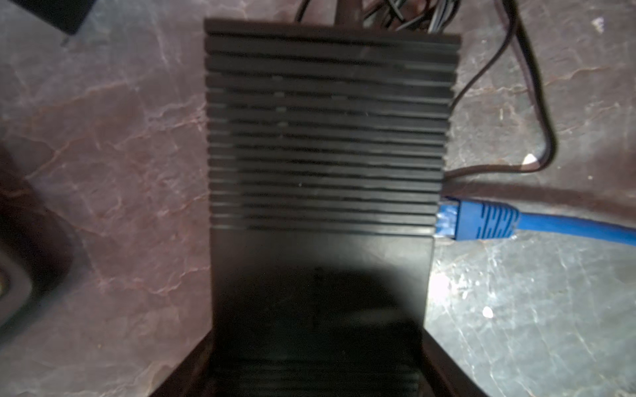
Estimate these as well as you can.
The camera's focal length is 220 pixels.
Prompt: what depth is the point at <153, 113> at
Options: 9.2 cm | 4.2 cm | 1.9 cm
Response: 9.2 cm

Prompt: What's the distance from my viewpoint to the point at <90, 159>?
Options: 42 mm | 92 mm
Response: 92 mm

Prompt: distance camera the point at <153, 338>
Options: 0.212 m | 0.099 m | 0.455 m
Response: 0.099 m

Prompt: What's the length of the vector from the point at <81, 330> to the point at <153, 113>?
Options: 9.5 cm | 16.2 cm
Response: 9.5 cm

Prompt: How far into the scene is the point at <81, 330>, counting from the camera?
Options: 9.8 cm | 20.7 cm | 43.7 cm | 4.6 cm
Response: 9.8 cm

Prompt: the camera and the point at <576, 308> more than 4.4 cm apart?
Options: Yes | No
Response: Yes

